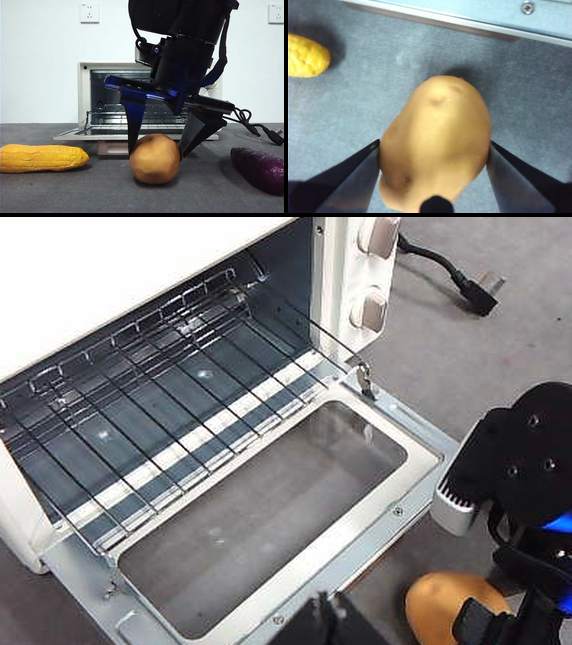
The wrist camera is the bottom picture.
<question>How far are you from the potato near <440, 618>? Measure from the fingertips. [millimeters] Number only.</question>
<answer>325</answer>
